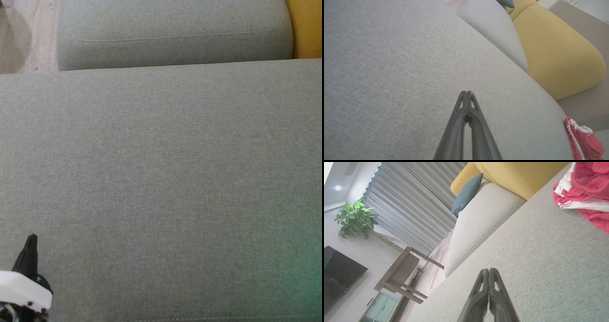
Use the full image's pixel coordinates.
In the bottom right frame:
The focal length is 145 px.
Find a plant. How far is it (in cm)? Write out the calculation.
Pixel: (354, 217)
Opposite edges: (355, 235), (356, 201)
Size in pixels = sqrt((356 - 355)^2 + (235 - 201)^2) = 34 px
True size: about 71.0 cm
Distance = focal length * true size / size in pixels = 145 * 71.0 / 34 = 302.8 cm
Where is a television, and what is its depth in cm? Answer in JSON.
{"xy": [325, 281], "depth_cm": 204.1}
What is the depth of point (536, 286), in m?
0.209
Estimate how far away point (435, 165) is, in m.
3.208
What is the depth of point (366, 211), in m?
3.007
